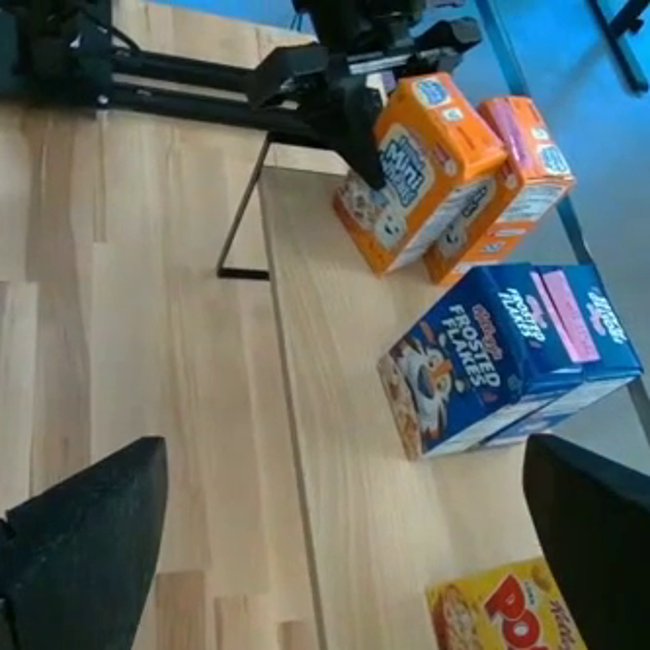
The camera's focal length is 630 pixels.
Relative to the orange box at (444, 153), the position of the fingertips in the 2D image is lower.
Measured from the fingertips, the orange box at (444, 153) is 0.318 m away.
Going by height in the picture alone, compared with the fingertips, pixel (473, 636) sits lower.
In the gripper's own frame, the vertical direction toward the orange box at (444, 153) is up.
